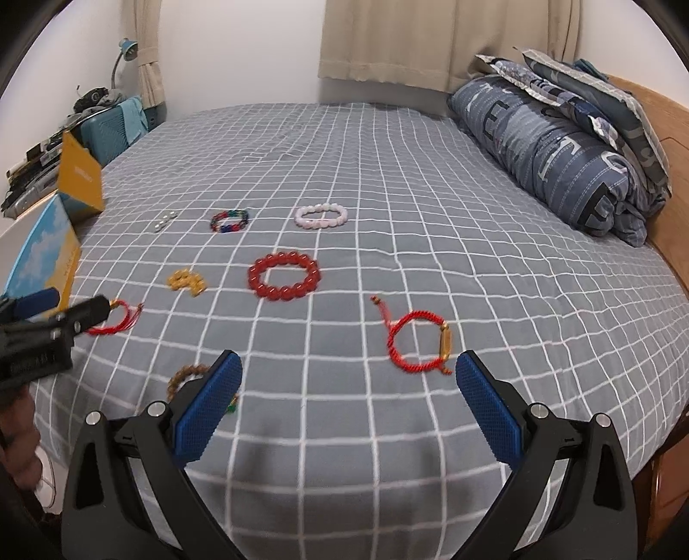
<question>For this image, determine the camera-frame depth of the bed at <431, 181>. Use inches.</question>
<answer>21.6 inches</answer>
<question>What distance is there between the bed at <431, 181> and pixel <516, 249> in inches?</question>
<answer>10.8 inches</answer>
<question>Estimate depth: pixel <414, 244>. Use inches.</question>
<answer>13.5 inches</answer>
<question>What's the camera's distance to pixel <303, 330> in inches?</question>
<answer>9.2 inches</answer>
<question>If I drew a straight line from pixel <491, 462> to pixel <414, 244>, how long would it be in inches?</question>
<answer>10.6 inches</answer>
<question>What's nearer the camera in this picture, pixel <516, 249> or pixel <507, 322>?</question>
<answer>pixel <507, 322></answer>
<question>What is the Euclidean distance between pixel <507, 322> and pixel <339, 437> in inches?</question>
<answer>8.3 inches</answer>
